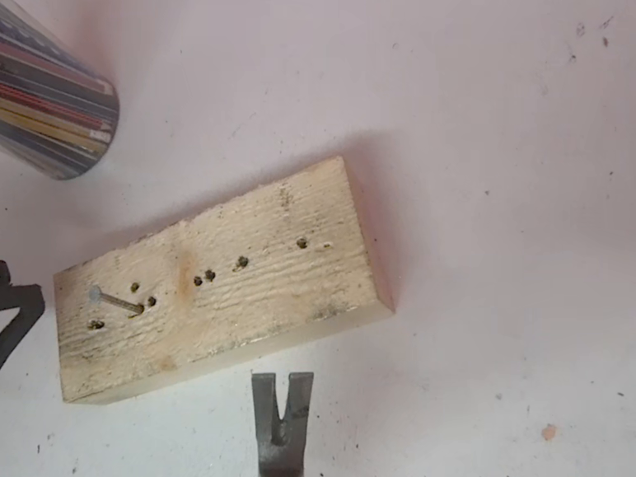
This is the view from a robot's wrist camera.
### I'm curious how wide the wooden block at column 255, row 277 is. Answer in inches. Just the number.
3

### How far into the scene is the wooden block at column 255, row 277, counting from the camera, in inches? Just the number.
12

